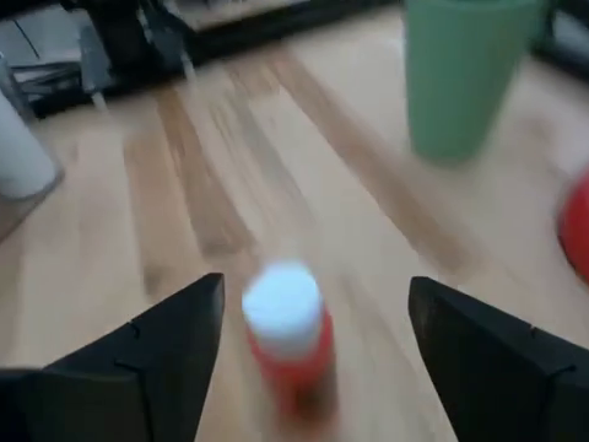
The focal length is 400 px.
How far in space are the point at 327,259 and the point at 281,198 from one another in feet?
0.228

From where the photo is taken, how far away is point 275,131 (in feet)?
1.223

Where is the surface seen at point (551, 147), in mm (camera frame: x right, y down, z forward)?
(199, -56, 314)

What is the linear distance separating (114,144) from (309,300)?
33.7cm

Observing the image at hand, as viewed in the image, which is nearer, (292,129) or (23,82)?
(292,129)

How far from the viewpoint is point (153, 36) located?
1.557 ft

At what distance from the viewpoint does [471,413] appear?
0.078 m

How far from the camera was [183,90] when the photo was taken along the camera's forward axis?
44.9 centimetres

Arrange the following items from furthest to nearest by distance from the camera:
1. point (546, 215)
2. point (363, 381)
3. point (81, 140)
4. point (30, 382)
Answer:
point (81, 140)
point (546, 215)
point (363, 381)
point (30, 382)

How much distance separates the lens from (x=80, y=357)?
62 mm

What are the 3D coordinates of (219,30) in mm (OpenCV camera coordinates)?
(-96, -243, 507)

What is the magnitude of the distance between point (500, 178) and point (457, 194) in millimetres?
36

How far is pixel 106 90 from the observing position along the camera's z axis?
17.18 inches

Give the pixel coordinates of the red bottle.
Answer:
[290, 332]

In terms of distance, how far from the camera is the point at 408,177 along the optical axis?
0.311 meters

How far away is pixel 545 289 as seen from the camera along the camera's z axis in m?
0.234

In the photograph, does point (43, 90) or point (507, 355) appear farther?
point (43, 90)

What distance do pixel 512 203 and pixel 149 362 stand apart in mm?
282
